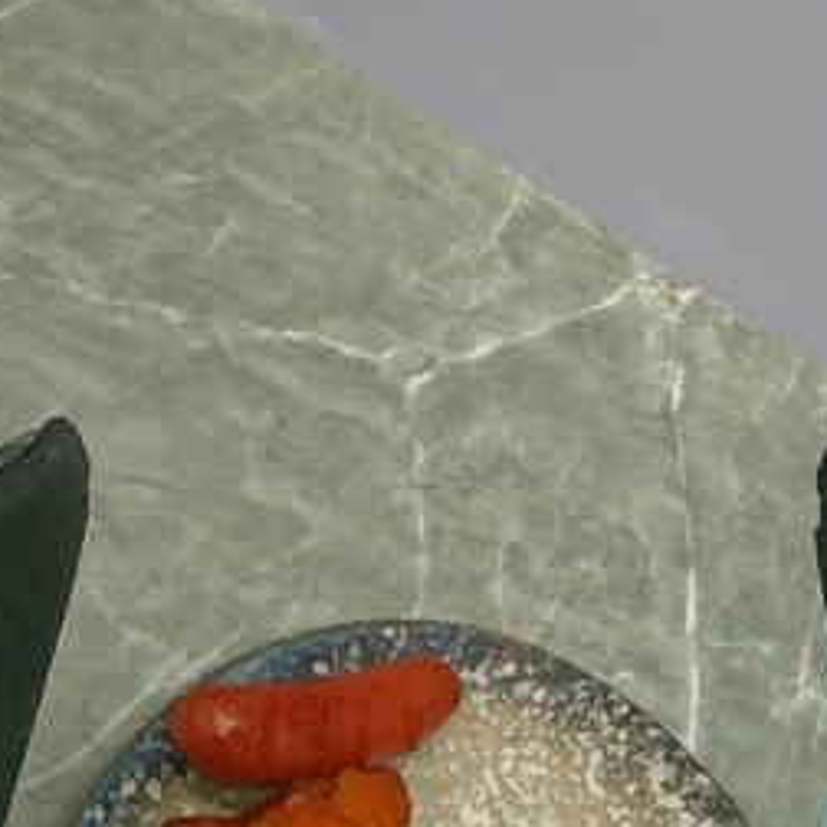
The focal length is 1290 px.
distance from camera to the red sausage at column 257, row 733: 14 inches
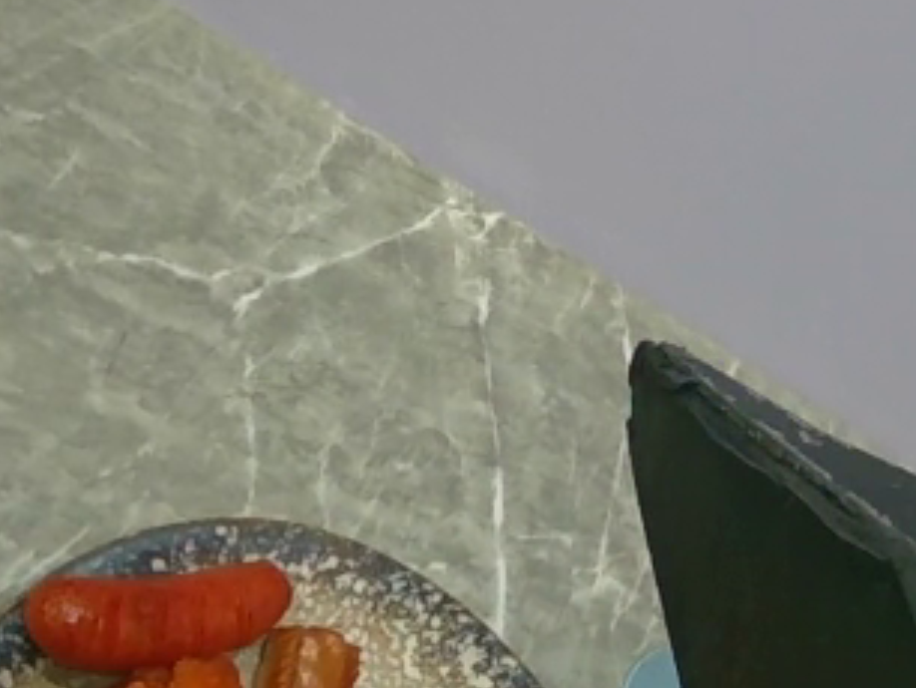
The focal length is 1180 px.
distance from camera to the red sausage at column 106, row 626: 14 inches
